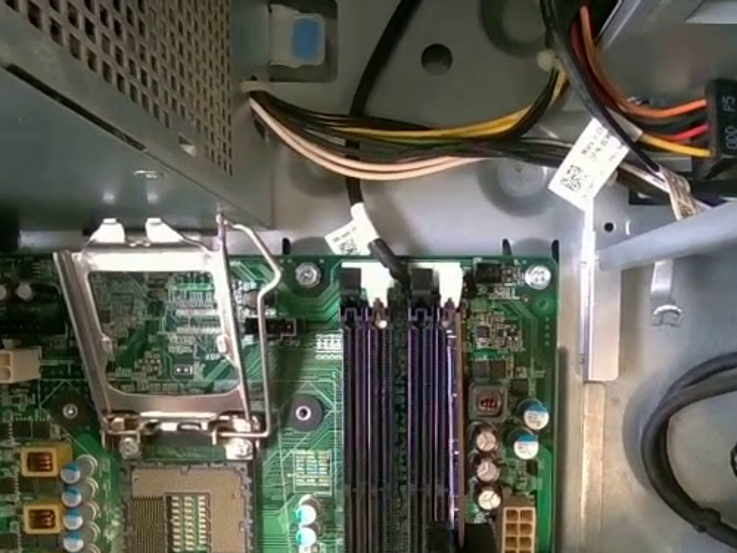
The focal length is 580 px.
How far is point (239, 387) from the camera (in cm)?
17.8
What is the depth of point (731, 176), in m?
0.18
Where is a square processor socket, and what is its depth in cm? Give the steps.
Pixel: (187, 509)
Edge pixels: (127, 526), (251, 526)
Size in the image = 251 - 127 = 124 px
Physical size ≈ 4.0 cm
Distance = focal length * physical size / size in the image = 580 * 4.0 / 124 = 18.7 cm
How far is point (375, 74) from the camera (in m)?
0.19
